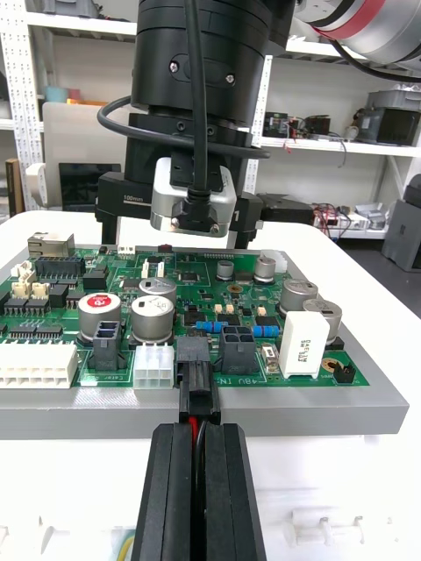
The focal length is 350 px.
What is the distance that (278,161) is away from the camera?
2.632 m

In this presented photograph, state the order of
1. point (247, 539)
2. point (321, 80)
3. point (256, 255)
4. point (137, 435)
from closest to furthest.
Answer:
1. point (247, 539)
2. point (137, 435)
3. point (256, 255)
4. point (321, 80)

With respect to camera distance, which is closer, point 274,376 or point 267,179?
point 274,376

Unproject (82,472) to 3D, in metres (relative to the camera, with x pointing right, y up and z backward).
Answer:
(-0.048, -0.074, -0.131)

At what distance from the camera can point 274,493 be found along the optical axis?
140 millimetres

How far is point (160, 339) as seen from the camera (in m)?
0.146

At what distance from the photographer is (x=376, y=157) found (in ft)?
8.838

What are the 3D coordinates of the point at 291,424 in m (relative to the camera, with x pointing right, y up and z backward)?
(0.030, -0.052, -0.122)

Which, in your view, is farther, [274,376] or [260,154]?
[260,154]

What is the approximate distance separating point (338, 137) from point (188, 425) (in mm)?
2803

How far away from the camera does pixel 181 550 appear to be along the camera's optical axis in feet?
0.228

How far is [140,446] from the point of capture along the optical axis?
12.8cm

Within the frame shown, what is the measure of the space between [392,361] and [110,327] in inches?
14.25

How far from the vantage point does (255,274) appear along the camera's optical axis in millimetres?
209

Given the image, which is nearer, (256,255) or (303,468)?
(303,468)

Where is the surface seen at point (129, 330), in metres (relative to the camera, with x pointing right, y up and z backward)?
(-0.036, -0.023, -0.156)

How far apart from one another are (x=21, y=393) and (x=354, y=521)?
0.144 m

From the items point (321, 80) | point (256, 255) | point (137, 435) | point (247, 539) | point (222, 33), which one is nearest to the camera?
point (247, 539)

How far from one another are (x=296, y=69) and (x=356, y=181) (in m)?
0.970

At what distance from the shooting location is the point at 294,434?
0.124 m

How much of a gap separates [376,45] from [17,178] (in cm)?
245.5

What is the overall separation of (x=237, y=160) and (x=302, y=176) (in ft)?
8.844

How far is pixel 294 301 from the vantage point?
0.545ft
